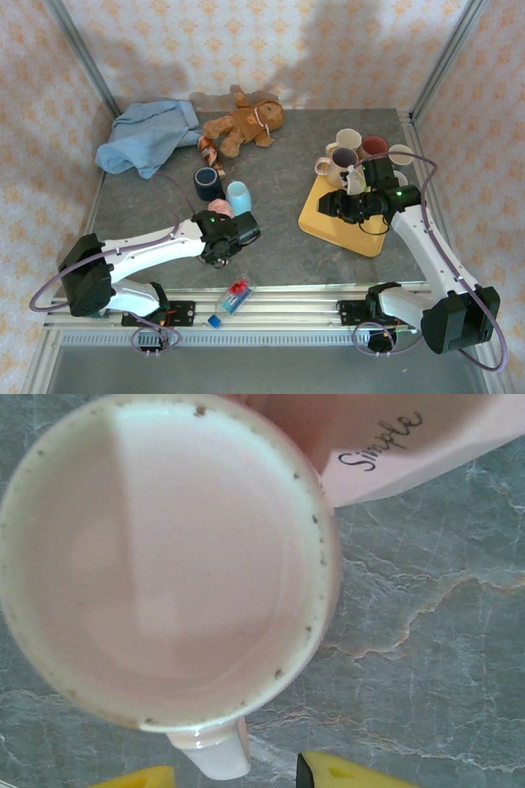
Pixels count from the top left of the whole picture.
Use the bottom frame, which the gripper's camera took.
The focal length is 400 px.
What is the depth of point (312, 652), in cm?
6.3
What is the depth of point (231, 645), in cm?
6.3
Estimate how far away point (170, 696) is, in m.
0.064
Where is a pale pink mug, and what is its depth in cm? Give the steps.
Location: (165, 565)
Edges: (13, 476), (319, 642)
Size in pixels = sqrt((319 - 13)^2 + (642 - 476)^2) = 348 px
Physical size ≈ 5.2 cm
Distance from the camera = focal length * physical size / size in pixels = 400 * 5.2 / 348 = 6.0 cm
